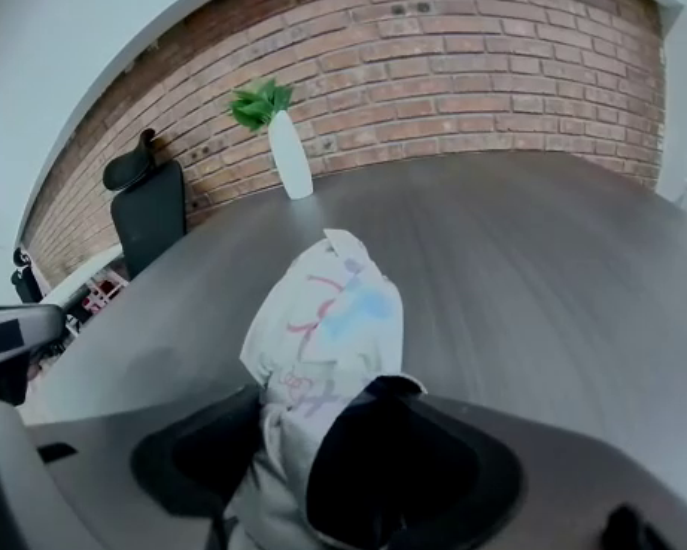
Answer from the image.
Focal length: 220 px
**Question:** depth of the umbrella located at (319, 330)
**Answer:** That's 0.098 m.

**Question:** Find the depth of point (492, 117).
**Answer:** 0.543 m.

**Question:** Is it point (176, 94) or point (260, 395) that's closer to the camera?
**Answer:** I'd say point (260, 395).

